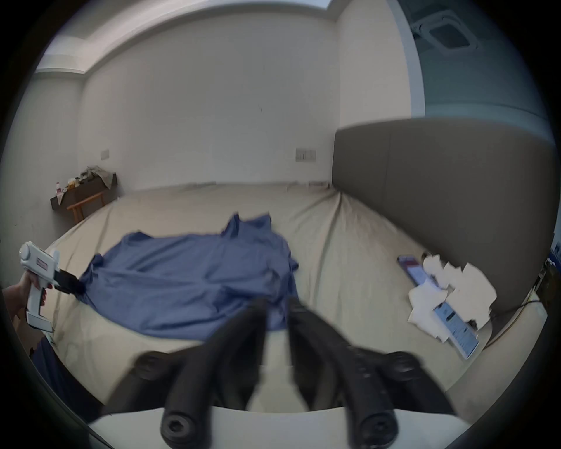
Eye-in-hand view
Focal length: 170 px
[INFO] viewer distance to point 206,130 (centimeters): 116.5
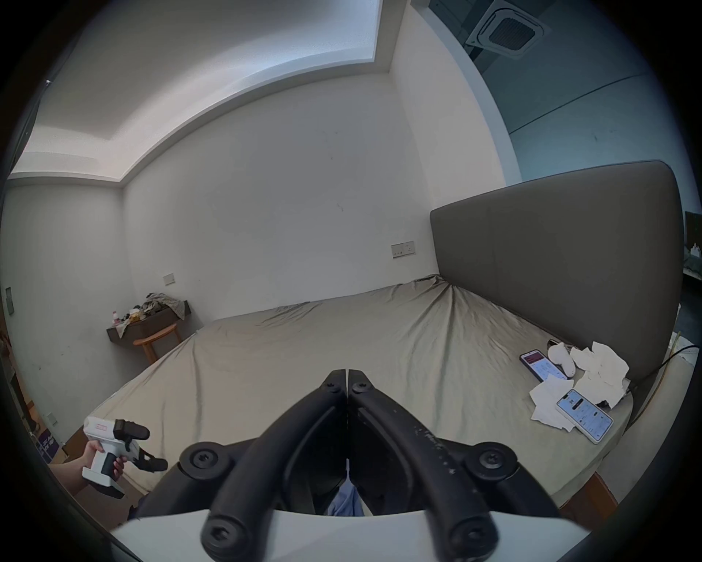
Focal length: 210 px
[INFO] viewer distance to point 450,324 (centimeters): 77.3
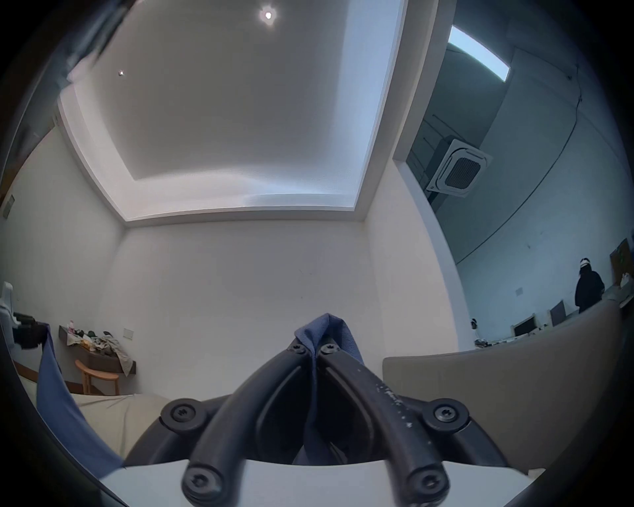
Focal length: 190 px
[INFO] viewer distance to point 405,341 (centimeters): 105.6
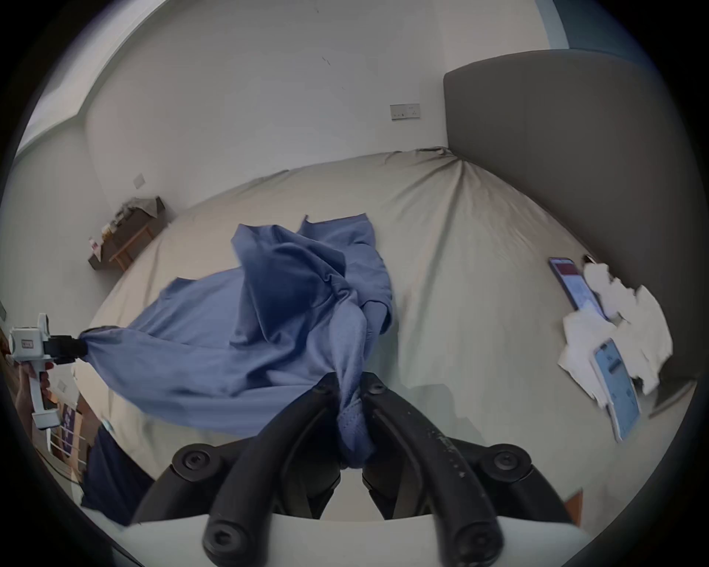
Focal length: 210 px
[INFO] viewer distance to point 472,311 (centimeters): 27.6
